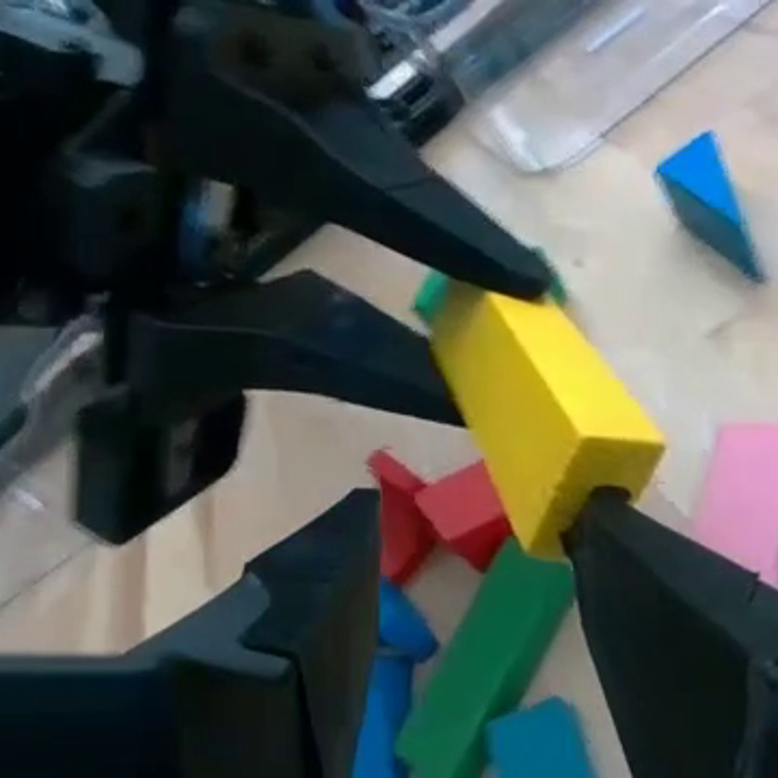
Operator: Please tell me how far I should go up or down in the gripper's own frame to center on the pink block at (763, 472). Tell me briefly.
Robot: You'd move 34 mm down.
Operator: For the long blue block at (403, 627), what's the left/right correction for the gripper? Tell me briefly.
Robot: About 16 mm to the left.
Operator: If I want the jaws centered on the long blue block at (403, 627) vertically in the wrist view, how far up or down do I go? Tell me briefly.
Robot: Roughly 95 mm down.
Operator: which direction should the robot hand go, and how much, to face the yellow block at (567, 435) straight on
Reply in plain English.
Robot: Needs 11 mm to the right and 14 mm up to point at the yellow block at (567, 435).
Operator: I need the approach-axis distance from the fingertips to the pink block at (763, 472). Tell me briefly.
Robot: Around 79 mm to go.
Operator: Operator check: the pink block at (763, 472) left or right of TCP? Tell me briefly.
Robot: The pink block at (763, 472)? right.
